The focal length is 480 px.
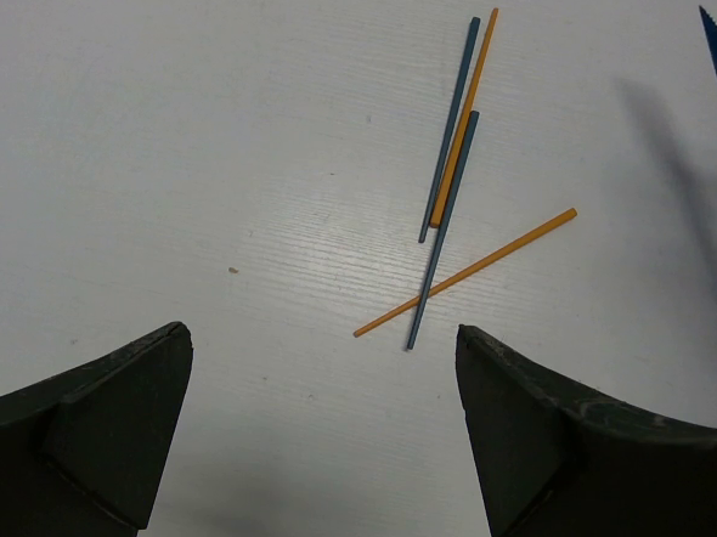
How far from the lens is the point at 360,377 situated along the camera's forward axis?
1.082ft

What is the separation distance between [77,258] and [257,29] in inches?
8.63

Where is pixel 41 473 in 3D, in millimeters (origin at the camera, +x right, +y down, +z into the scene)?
(-51, 33, 73)

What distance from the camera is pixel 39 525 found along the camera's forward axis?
72 millimetres

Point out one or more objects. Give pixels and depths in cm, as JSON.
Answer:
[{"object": "thin chopsticks", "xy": [451, 168], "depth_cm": 35.8}, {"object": "worktop", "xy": [178, 156], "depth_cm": 34.8}]

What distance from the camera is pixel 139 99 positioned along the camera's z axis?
35.4cm

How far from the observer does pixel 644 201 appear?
1.211ft

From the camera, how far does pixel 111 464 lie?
95mm

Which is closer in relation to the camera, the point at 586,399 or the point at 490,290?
the point at 586,399

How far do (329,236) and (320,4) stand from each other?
7.39 inches

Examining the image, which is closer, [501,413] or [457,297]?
[501,413]

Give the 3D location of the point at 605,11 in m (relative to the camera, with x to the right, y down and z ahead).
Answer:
(0.199, -0.207, 0.395)

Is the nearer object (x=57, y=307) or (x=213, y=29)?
(x=57, y=307)

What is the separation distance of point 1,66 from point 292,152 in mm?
232

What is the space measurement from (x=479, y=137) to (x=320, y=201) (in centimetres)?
13.1

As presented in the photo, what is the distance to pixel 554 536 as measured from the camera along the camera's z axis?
0.08 m

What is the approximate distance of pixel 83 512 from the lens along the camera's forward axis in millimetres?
85

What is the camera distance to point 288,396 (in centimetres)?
32.4
